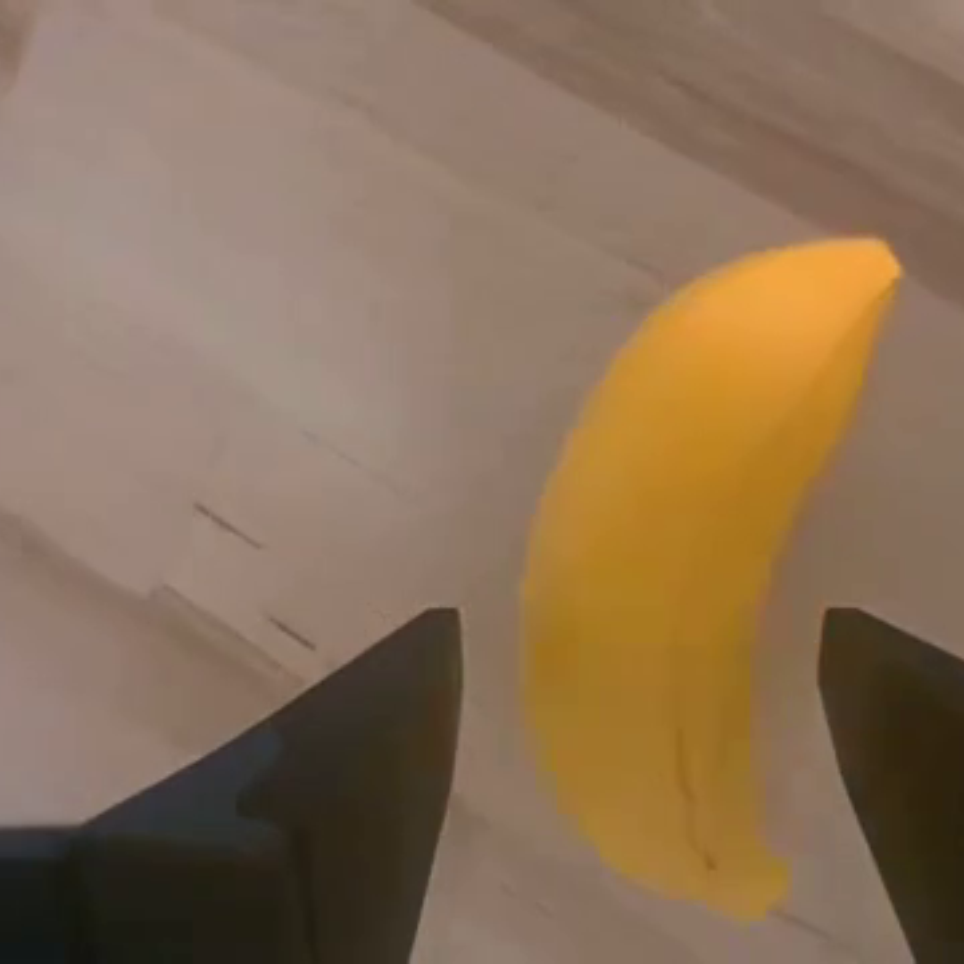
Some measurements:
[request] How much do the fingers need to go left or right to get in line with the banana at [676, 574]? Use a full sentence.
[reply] The side-to-side move that centers the gripper on the banana at [676, 574] is 0.3 centimeters to the right.
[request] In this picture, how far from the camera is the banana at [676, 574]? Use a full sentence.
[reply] Judging by eye, the banana at [676, 574] is 11.4 centimeters from the camera.
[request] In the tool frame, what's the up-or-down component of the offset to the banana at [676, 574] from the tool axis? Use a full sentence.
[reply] To line the gripper up with the banana at [676, 574] in its own frame, it must move 0.4 centimeters up.
